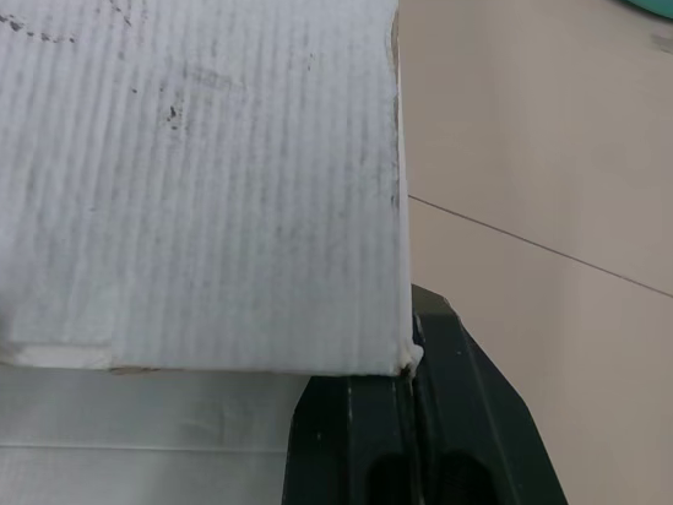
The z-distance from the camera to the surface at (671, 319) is 15.7 centimeters.
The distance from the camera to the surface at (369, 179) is 6.5 centimeters.
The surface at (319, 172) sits 6.5 centimeters from the camera.
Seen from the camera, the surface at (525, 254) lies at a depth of 16.8 centimeters.
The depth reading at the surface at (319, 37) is 7.0 centimeters.
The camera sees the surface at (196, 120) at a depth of 6.6 centimeters.
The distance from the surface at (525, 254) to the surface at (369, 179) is 12.1 centimeters.
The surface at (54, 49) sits 6.9 centimeters from the camera.
